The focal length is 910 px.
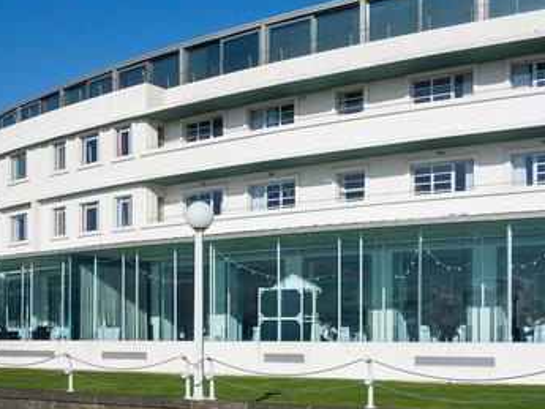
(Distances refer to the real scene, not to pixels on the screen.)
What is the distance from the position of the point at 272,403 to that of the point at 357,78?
16418 millimetres

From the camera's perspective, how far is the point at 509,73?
2596 centimetres

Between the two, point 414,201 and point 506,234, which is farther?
point 414,201

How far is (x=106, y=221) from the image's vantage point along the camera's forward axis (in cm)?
3480

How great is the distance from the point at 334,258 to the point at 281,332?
2576 mm

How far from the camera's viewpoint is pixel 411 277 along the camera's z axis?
890 inches

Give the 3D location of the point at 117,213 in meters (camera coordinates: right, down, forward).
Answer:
(-5.89, 0.36, 34.73)

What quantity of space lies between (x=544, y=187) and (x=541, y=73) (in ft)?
12.2

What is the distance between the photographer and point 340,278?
23994mm

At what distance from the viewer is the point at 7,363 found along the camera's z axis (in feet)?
101

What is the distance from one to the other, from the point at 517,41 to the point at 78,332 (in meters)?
16.4

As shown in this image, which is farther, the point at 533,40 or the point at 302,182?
the point at 302,182

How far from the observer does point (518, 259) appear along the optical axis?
21240 millimetres

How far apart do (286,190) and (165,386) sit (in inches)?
465

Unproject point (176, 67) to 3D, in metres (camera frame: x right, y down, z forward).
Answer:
(-3.65, -5.21, 34.50)

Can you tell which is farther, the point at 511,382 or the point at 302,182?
the point at 302,182

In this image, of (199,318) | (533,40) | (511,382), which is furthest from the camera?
(533,40)

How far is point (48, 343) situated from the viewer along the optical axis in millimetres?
30109

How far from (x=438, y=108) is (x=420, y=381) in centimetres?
854

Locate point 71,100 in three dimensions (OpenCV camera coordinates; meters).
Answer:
(-8.47, -4.40, 38.48)

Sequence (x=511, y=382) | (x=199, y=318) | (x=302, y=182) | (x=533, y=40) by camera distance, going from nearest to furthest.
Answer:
(x=199, y=318) → (x=511, y=382) → (x=533, y=40) → (x=302, y=182)

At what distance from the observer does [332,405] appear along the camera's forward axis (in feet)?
48.5

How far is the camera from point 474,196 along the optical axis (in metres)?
24.9
